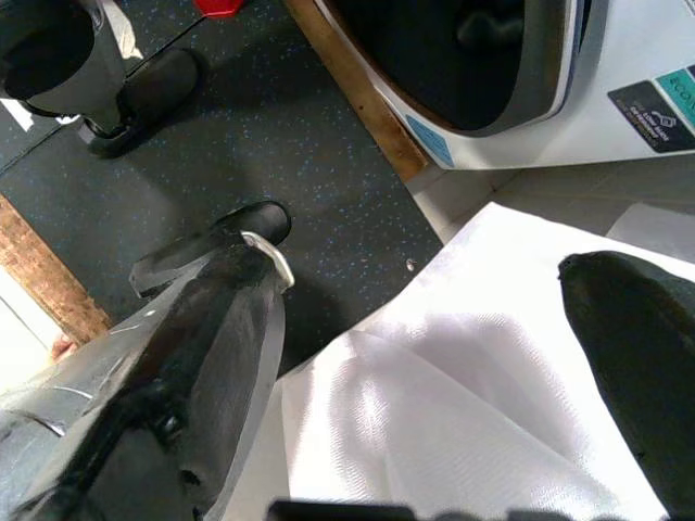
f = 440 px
Operator: From the camera's viewpoint, is the spot at pixel (234, 259) closer in than the spot at pixel (288, 23)? True or false?
Robot: True
Operator: Please tell me the depth of the spot at pixel (626, 93) as seen from the camera. Give it in inches. Reply in plain English.
Robot: That's 9.4 inches.
Operator: depth from camera for the spot at pixel (352, 320)
Give it in inches. Reply in plain English.
Robot: It's 26.0 inches away.
Operator: Give the depth of the spot at pixel (199, 55) relative to the camera. Give it in inches. Reply in plain English.
Robot: About 23.3 inches from the camera.
